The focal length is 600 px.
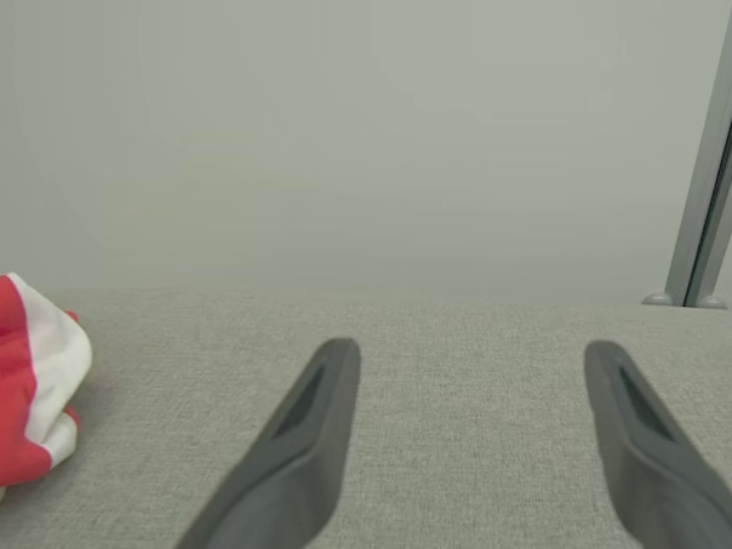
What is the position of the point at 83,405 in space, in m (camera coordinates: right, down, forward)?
(-0.142, 0.068, 0.332)

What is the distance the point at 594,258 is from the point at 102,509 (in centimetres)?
60.0

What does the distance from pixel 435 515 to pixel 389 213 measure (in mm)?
524

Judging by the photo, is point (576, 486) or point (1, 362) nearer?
point (576, 486)

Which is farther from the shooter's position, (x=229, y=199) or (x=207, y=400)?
(x=229, y=199)

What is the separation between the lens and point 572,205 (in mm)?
682

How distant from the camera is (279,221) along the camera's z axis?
2.513ft

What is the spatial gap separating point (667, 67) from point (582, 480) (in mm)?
525

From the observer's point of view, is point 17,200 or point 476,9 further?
point 17,200

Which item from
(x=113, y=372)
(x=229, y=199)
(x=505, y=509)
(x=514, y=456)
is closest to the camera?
(x=505, y=509)

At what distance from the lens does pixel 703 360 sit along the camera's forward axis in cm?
33.2

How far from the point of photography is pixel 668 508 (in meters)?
0.063

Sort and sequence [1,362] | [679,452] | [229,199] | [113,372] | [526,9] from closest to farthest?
[679,452], [1,362], [113,372], [526,9], [229,199]

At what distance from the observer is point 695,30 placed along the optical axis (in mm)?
580

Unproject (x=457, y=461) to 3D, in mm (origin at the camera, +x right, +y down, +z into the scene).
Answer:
(42, 86, 267)

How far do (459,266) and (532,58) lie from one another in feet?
0.839

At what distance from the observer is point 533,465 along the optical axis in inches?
10.19

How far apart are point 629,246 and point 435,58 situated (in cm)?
31.5

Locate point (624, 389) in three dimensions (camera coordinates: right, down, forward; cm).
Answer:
(3.8, 1.7, 8.2)

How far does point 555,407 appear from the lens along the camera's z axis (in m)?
0.298

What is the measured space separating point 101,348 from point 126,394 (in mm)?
64

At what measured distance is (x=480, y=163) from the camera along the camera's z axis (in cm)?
68.5

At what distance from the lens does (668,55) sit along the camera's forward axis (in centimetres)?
59.5
